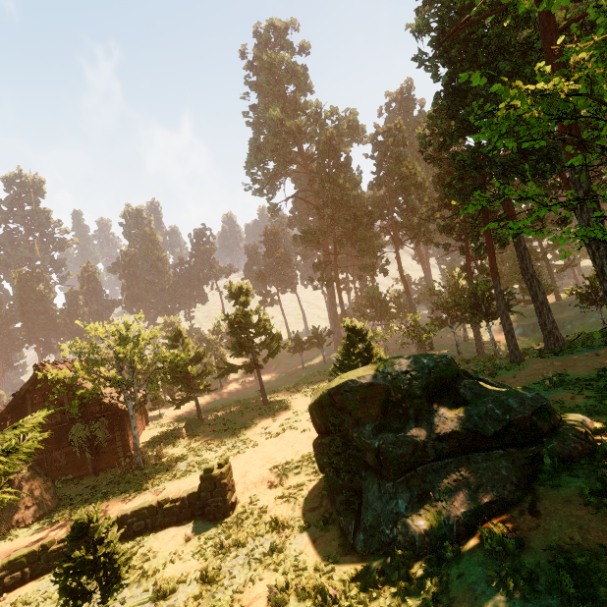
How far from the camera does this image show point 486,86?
845 inches

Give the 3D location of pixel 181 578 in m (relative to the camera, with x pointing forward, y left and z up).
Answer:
(9.96, 3.92, -8.79)

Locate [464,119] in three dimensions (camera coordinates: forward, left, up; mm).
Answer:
(20783, -10503, 12059)

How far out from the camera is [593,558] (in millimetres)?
5621

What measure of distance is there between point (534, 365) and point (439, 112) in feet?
65.0

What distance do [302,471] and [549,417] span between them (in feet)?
36.7

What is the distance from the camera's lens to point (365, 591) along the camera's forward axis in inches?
301

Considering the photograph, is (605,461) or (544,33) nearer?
(605,461)

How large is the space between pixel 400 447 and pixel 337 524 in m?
4.06

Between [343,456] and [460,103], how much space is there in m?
22.5

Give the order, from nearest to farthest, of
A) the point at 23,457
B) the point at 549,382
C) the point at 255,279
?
the point at 23,457 < the point at 549,382 < the point at 255,279

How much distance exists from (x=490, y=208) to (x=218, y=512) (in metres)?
27.2

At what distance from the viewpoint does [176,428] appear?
93.5 feet

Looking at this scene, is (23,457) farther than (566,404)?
No

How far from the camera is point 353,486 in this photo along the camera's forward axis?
10.3 m

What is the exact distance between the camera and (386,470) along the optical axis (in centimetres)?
919

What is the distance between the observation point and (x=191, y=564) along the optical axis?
34.9ft

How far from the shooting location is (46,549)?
1188cm

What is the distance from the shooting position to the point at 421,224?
3840cm

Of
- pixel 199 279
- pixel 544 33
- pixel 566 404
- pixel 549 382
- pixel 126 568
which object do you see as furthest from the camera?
pixel 199 279

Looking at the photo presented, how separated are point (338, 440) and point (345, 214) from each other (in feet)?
121

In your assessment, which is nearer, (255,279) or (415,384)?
(415,384)

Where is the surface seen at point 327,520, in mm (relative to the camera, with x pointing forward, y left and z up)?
(10983, -834, -7600)
